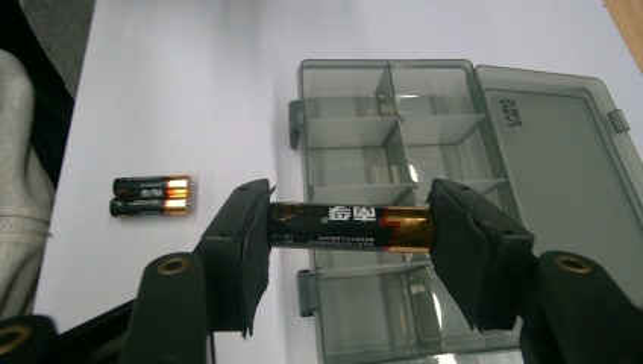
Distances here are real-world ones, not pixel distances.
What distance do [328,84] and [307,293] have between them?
15.7 cm

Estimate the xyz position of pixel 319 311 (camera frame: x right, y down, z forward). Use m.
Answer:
(-0.001, 0.069, 0.176)

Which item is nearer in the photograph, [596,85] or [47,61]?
[596,85]

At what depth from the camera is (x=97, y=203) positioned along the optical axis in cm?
22.8

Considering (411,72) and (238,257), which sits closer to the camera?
(238,257)

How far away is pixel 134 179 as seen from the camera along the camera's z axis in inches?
8.74

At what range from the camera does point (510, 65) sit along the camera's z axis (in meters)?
0.303

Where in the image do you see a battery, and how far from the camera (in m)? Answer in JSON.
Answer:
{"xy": [345, 226], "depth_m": 0.083}

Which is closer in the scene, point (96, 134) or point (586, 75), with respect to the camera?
point (96, 134)

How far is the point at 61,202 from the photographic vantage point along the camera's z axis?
0.227 m

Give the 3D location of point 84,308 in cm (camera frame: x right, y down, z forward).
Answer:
(-14.8, 7.9, 20.4)

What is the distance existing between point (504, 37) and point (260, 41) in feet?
0.760

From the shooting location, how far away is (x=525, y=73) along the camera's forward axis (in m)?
0.274

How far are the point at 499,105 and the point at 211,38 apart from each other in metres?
0.250

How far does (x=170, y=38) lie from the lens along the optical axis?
283mm

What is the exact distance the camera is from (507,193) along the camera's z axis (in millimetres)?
212

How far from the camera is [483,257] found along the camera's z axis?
6.6 cm
